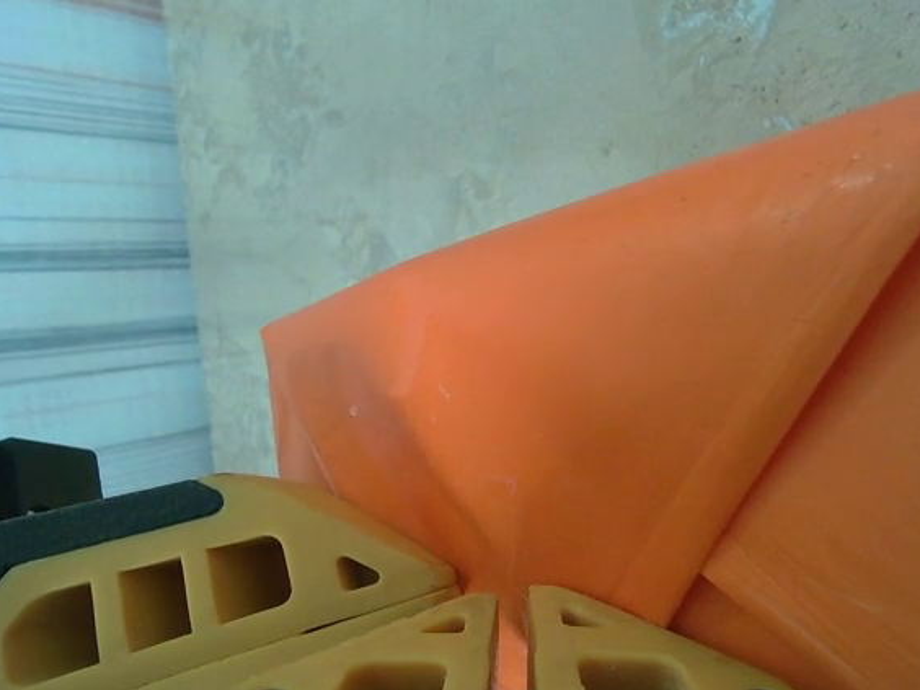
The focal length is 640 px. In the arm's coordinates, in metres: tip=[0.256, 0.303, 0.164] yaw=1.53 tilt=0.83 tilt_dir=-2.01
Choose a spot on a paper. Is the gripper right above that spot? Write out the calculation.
Paper: pixel (648, 375)
Going straight down, the gripper lands at: (520, 618)
Offset right in the picture ≈ 0.023 m
Offset up in the picture ≈ 0.039 m
Picture right, in the arm's axes = (cos(yaw), sin(yaw)) = (cos(1.53), sin(1.53)) = (0.041, 0.999)
Picture up, in the arm's axes = (-sin(yaw), cos(yaw)) = (-0.999, 0.041)
Move = offset right * picture right + offset up * picture up = 0.023 * (0.041, 0.999) + 0.039 * (-0.999, 0.041) = (-0.038, 0.025) m
New position = tip + move = (0.256, 0.303) + (-0.038, 0.025) = (0.218, 0.328) m
Length of the move = sqrt((-0.038)^2 + 0.025^2) = 0.045 m
Lined up (within 0.02 m)? 0.045 >= 0.02, so no
